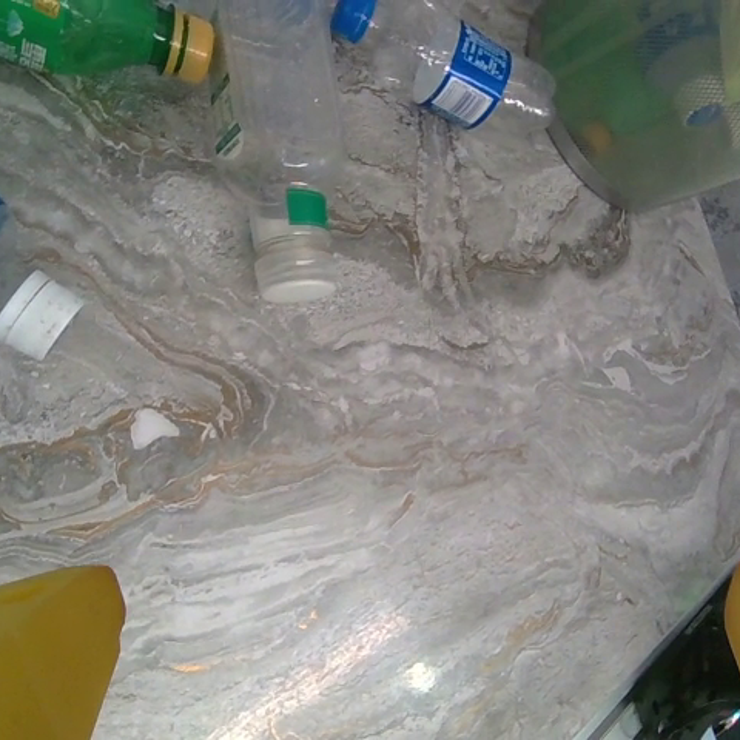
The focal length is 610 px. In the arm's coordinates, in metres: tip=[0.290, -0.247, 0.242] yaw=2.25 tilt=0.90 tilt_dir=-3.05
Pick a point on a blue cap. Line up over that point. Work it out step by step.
Blue cap: pixel (346, 23)
Going straight down, the gripper lands at: (136, 553)
Error right in the picture: about 0.076 m
Error up in the picture: about 0.309 m
Picture right, in the arm's axes = (cos(yaw), sin(yaw)) = (cos(2.25), sin(2.25)) = (-0.628, 0.778)
Picture up, in the arm's axes = (-sin(yaw), cos(yaw)) = (-0.778, -0.628)
Move = error right * picture right + error up * picture up = 0.076 * (-0.628, 0.778) + 0.309 * (-0.778, -0.628) = (-0.288, -0.135) m
Target = tip + move = (0.290, -0.247) + (-0.288, -0.135) = (0.002, -0.382) m
Distance to move = sqrt((-0.288)^2 + (-0.135)^2) = 0.318 m
Lined up before the move (within 0.02 m)? 0.318 >= 0.02, so no
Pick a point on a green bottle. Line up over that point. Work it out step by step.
Green bottle: pixel (68, 37)
Going straight down, the gripper lands at: (136, 553)
Error right in the picture: about -0.061 m
Error up in the picture: about 0.213 m
Picture right, in the arm's axes = (cos(yaw), sin(yaw)) = (cos(2.25), sin(2.25)) = (-0.628, 0.778)
Picture up, in the arm's axes = (-sin(yaw), cos(yaw)) = (-0.778, -0.628)
Move = error right * picture right + error up * picture up = -0.061 * (-0.628, 0.778) + 0.213 * (-0.778, -0.628) = (-0.127, -0.181) m
Target = tip + move = (0.290, -0.247) + (-0.127, -0.181) = (0.163, -0.428) m
Distance to move = sqrt((-0.127)^2 + (-0.181)^2) = 0.221 m
Lined up before the move (within 0.02 m)? 0.221 >= 0.02, so no
